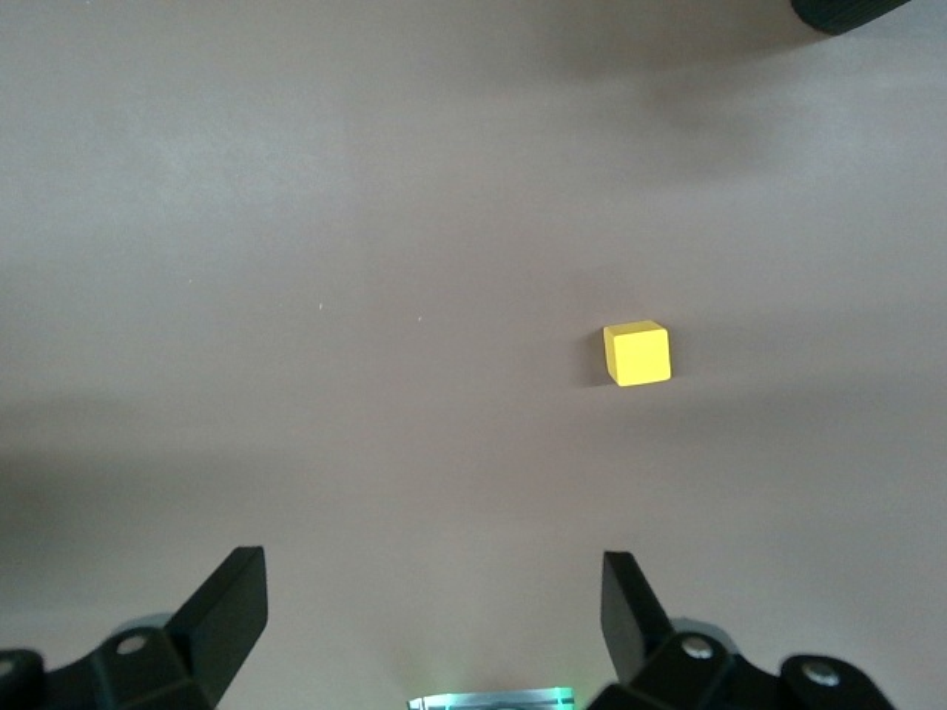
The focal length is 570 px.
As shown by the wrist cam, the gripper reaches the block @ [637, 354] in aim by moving up.
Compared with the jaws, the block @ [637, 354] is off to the right.
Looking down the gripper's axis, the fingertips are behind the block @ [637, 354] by 36.7 cm.
